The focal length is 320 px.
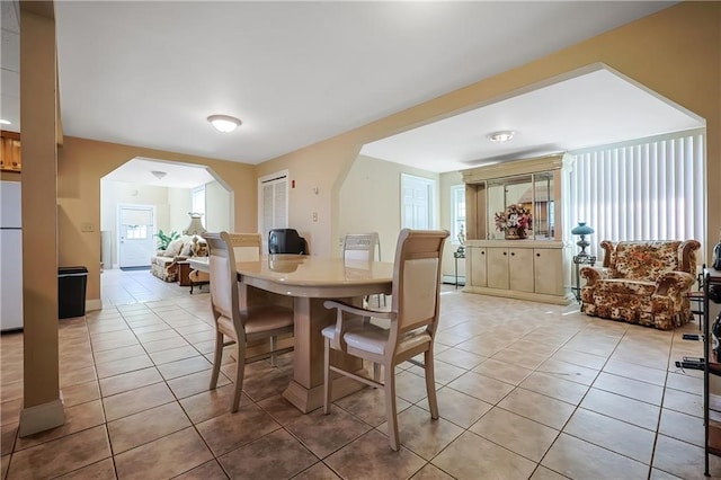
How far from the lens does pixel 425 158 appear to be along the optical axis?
5777 mm

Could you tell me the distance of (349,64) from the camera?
255 cm

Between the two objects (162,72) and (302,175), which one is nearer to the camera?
(162,72)

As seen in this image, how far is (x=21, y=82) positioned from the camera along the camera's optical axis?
1.59 metres

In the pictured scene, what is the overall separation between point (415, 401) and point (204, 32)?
276 cm

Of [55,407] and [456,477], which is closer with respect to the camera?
[456,477]

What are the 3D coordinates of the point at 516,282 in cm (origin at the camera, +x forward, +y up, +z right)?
(512, -68, 252)

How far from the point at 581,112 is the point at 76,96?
5300 millimetres

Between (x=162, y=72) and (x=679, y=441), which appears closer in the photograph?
(x=679, y=441)

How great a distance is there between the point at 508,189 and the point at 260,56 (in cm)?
471

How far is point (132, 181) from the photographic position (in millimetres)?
8656

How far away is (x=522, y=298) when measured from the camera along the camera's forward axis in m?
5.01

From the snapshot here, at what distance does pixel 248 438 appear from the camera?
5.13 ft

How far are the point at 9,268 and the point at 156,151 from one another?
2.57 meters

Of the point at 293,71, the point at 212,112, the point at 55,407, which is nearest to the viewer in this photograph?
the point at 55,407

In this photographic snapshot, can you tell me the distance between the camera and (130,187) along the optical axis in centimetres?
996

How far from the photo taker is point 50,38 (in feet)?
5.47

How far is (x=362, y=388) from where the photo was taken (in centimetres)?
208

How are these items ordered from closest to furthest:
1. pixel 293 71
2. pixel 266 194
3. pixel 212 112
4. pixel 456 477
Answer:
1. pixel 456 477
2. pixel 293 71
3. pixel 212 112
4. pixel 266 194

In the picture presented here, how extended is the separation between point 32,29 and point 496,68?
299cm

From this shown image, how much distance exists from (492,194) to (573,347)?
11.6 ft

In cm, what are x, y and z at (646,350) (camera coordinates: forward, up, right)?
(274, -96, 247)

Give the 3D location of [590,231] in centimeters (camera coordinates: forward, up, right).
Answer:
(454, 12, 329)
